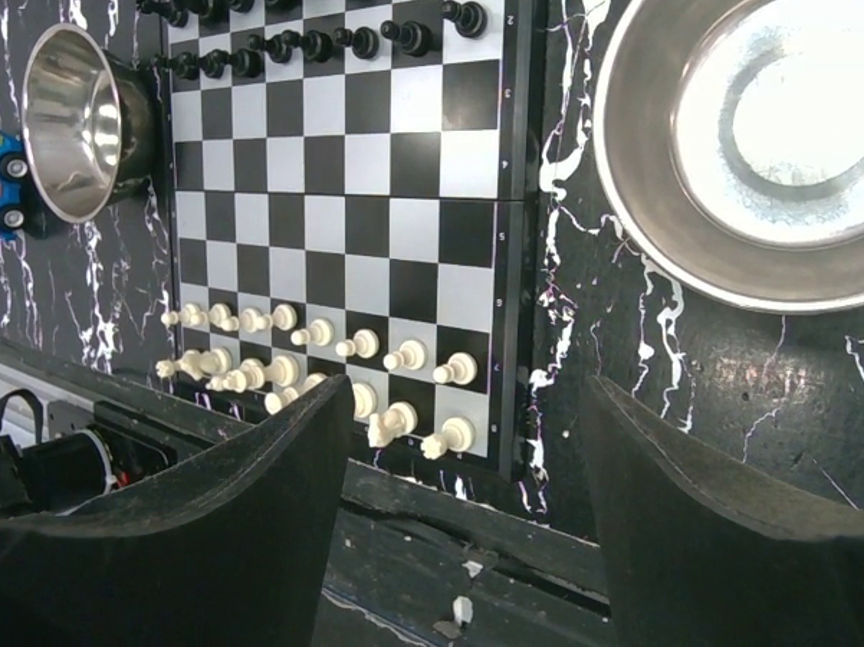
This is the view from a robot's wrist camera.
Question: In the left-right direction, how far is the pawn at column 410, row 35 from the fingers?
Answer: 2.9 centimetres left

Question: How far is the fingertip position from the round shiny steel bowl at column 837, row 97?
Answer: 18.6 centimetres

